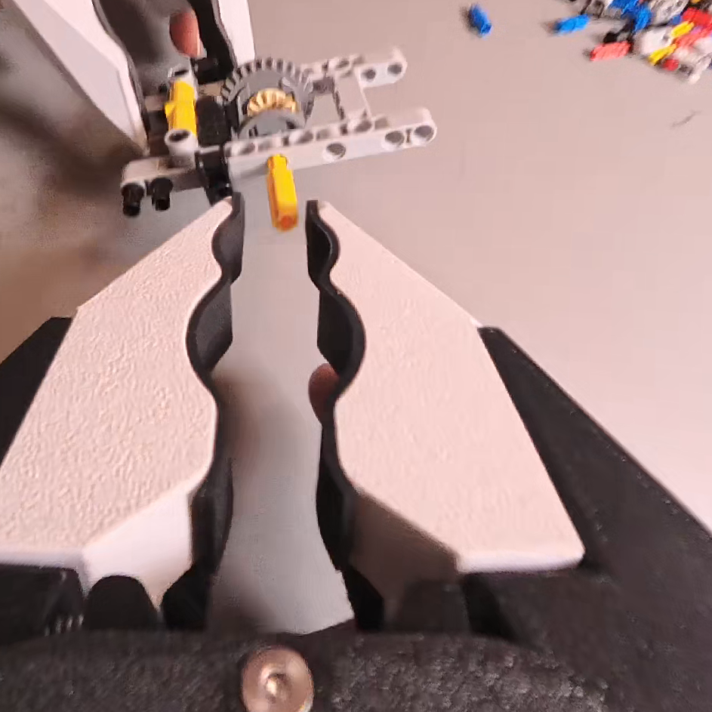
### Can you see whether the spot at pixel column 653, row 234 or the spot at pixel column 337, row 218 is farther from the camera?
the spot at pixel column 653, row 234

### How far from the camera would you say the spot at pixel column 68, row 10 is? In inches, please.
5.7in

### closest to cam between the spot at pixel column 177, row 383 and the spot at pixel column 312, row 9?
the spot at pixel column 177, row 383

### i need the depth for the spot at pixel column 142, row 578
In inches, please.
2.8in

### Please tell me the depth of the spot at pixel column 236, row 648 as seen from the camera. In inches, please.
2.2in

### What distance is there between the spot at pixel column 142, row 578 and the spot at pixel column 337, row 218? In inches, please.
3.0in

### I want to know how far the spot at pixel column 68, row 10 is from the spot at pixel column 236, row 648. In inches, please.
6.4in

